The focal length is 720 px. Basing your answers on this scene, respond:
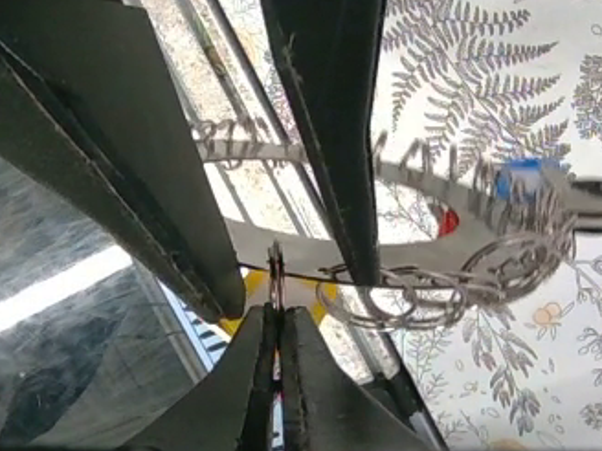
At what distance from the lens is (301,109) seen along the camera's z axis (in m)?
0.104

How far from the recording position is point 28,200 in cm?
51.5

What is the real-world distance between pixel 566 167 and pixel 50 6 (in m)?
0.364

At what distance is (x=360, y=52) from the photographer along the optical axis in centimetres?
9.7

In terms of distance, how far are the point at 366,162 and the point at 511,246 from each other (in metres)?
0.077

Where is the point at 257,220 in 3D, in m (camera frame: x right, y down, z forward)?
(-0.029, -0.003, 0.474)

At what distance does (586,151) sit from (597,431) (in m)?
0.182

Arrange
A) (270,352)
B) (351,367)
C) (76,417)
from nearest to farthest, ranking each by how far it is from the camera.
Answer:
(270,352), (351,367), (76,417)

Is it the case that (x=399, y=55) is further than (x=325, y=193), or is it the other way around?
(x=399, y=55)

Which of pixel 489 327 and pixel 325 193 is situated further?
pixel 489 327

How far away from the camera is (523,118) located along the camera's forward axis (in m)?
0.413

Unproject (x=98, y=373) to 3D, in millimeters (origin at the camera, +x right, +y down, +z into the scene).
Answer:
(-155, 113, 546)

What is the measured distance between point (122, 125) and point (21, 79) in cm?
2.5

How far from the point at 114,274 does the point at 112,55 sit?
412mm

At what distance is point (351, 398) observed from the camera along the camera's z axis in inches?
3.57

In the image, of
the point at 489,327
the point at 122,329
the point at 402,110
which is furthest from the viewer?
the point at 122,329

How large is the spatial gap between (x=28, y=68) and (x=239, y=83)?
1.198 ft

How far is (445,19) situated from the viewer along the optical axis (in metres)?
0.408

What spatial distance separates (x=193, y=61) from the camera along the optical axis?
45.3 cm

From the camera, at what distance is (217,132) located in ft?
1.503

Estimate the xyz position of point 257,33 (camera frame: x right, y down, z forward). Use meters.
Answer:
(-0.027, -0.117, 0.438)

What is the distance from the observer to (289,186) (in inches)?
18.24

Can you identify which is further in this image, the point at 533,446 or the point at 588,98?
the point at 588,98
